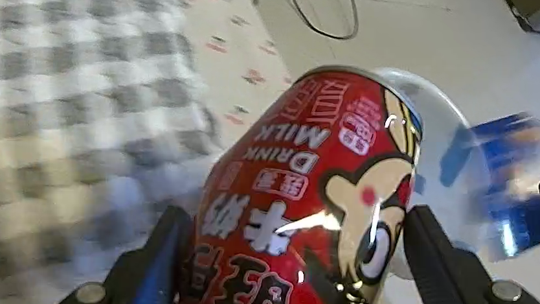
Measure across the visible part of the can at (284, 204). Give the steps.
Real span ≈ 5.3 cm
Endpoints: (210, 176), (396, 248)
Span in the image = √((396 - 210)² + (248 - 176)²) = 199 px
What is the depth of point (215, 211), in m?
0.095
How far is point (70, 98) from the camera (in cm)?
18.8
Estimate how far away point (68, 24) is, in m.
0.204
